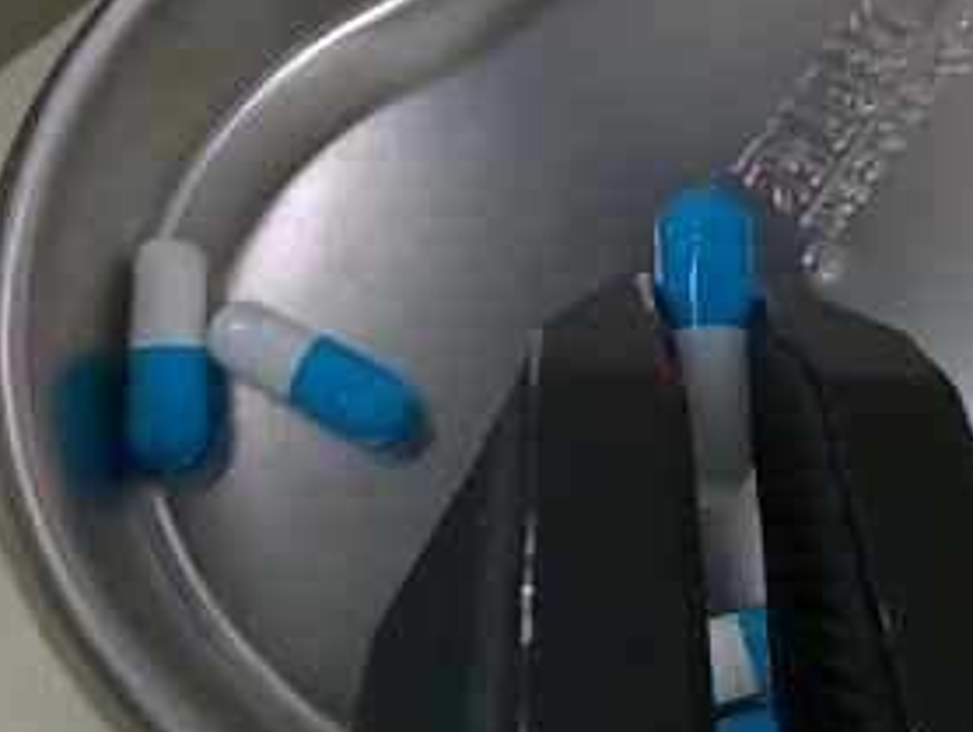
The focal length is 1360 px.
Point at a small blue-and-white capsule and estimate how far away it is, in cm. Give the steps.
Position in the image: (267, 348)
Opposite edges: (214, 318), (423, 433)
Apparent span = √((423 - 214)² + (433 - 318)²) = 239 px
Physical span ≈ 2.3 cm
Distance = focal length × physical span / apparent span = 1360 × 2.3 / 239 = 13.1 cm
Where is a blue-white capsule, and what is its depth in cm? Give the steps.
Position in the image: (166, 390)
Opposite edges: (169, 239), (169, 471)
Apparent span = 471 - 239 = 232 px
Physical span ≈ 2.2 cm
Distance = focal length × physical span / apparent span = 1360 × 2.2 / 232 = 12.9 cm
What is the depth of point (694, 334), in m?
0.11
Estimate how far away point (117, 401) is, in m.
0.13
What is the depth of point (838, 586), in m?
0.07
